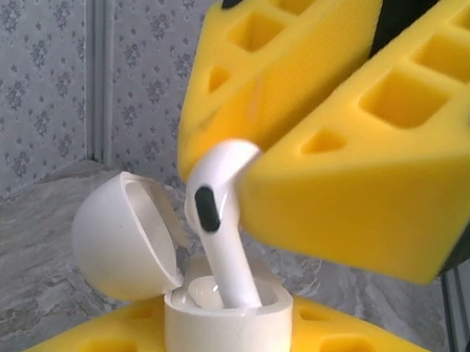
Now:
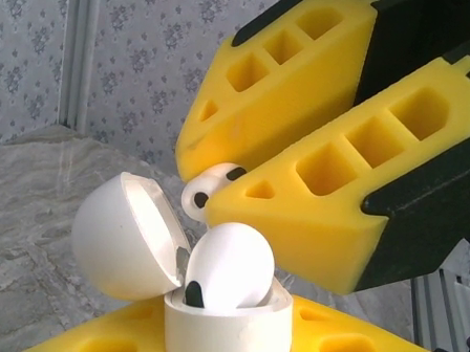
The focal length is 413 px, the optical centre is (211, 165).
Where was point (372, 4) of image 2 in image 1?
moved
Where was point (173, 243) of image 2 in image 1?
moved
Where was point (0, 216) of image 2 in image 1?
[40, 248]
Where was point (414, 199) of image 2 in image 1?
moved
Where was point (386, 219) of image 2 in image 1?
moved
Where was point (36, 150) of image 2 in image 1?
[68, 185]
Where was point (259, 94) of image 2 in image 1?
moved
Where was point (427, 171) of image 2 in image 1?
moved
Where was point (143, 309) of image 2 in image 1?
on the gripper
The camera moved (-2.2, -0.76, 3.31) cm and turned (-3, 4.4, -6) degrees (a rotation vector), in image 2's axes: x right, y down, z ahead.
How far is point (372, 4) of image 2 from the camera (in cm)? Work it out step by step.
In image 1: it moved, so can't triangulate
Depth by eye ≈ 9.5 cm
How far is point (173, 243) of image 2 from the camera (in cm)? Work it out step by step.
In image 1: it moved, so can't triangulate
Depth by eye ≈ 7.2 cm
